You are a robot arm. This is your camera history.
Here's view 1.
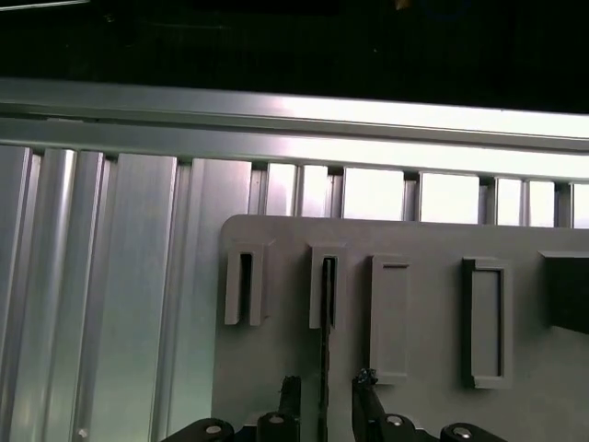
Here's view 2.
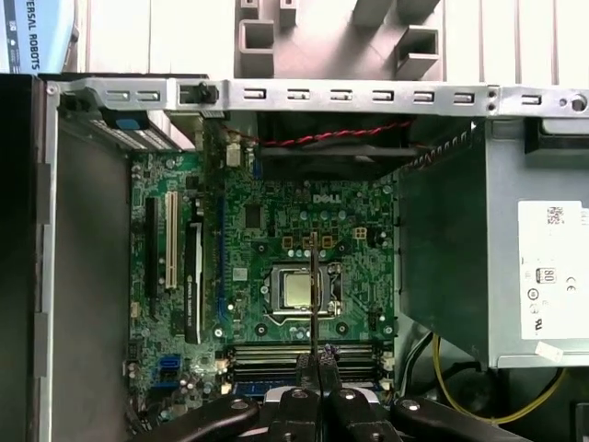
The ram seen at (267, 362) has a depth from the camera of 336 mm.
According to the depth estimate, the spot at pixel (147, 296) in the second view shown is 326 mm from the camera.
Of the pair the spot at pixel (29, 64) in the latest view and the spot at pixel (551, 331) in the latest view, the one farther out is the spot at pixel (29, 64) in the latest view.
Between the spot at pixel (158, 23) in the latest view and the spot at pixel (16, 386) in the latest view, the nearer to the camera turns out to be the spot at pixel (16, 386) in the latest view.
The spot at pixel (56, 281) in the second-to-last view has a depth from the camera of 185 mm.
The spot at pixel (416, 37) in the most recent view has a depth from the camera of 333 mm.
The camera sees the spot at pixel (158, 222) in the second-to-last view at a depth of 187 mm.
